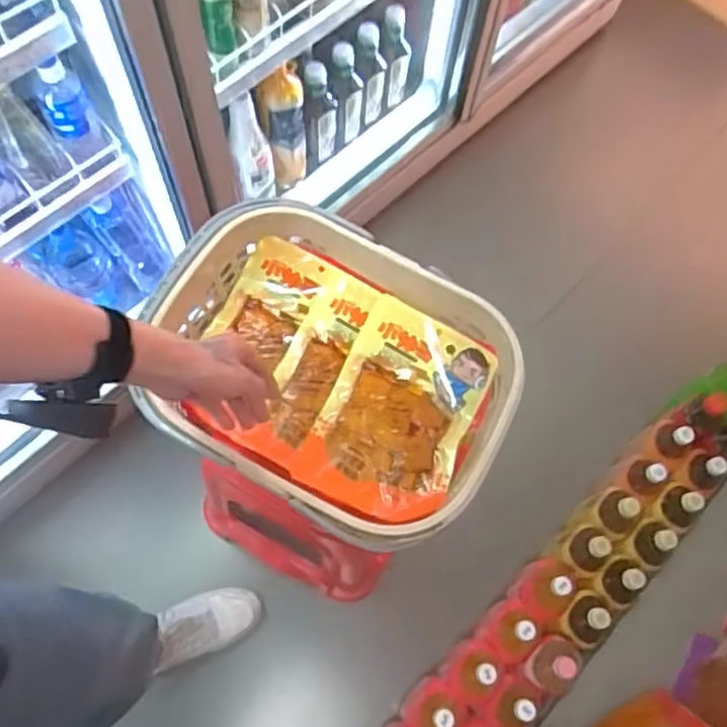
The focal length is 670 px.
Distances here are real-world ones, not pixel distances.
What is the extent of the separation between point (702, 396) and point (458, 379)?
69.4 centimetres

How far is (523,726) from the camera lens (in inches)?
42.25

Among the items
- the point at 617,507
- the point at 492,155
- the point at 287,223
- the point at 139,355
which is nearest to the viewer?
the point at 139,355

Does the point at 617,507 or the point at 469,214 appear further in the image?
the point at 469,214

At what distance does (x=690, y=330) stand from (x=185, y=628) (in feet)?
4.375

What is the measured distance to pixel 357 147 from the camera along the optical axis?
1.496 meters

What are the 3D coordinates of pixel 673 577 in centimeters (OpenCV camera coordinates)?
(60.0, 41.4, 129.8)

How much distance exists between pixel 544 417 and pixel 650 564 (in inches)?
29.93

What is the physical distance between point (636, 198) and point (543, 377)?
500mm

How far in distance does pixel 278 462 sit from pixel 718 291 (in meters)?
1.364

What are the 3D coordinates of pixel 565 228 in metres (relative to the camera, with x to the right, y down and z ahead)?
(0.486, -0.325, 1.616)

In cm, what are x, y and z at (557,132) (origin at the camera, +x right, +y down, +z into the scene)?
(46.7, -55.7, 161.7)

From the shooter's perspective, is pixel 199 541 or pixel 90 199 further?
pixel 199 541

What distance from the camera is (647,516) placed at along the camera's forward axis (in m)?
1.204

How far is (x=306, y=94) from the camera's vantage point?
4.194ft

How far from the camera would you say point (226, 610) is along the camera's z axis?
1.171 meters

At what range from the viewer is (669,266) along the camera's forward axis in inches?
64.41

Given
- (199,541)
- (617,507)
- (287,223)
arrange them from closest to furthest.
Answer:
1. (287,223)
2. (617,507)
3. (199,541)

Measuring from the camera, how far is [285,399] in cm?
78.4

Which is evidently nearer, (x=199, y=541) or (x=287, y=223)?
(x=287, y=223)

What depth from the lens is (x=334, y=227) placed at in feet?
2.622

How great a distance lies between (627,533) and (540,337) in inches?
25.04

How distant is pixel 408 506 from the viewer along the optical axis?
73.6 centimetres
